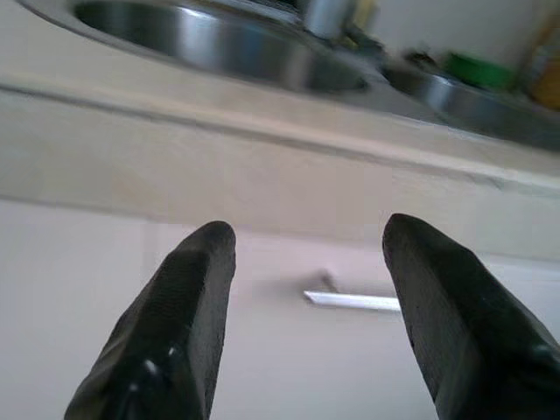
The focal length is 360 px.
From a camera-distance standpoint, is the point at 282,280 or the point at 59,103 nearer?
the point at 59,103

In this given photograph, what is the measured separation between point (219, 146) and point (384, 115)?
0.490 ft

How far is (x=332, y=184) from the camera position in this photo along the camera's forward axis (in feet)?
0.749

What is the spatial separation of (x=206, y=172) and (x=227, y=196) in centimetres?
2.1

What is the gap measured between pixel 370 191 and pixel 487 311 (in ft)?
0.585

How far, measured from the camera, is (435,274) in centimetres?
7.2

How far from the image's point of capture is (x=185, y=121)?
196 mm

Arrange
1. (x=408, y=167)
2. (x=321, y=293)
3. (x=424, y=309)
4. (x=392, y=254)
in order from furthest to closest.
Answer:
(x=321, y=293)
(x=408, y=167)
(x=392, y=254)
(x=424, y=309)

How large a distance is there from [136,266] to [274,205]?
0.114m

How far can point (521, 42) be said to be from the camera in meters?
0.811

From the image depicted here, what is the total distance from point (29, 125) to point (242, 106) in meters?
0.115

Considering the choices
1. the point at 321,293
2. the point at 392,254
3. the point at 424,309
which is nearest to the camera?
the point at 424,309

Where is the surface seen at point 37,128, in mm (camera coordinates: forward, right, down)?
(187, -126, -42)

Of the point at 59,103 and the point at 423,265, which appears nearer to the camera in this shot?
the point at 423,265

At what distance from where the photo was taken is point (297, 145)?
8.35 inches

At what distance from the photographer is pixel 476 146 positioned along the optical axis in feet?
0.920

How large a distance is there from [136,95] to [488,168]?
0.232 meters

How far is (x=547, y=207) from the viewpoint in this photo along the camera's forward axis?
0.861ft

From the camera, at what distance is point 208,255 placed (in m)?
0.075

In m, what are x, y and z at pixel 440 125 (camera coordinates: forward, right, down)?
(0.299, 0.137, -0.070)

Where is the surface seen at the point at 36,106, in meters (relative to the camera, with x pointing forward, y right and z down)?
(0.181, -0.123, -0.052)

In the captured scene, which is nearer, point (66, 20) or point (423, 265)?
point (423, 265)

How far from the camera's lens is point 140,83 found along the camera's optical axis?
210 millimetres
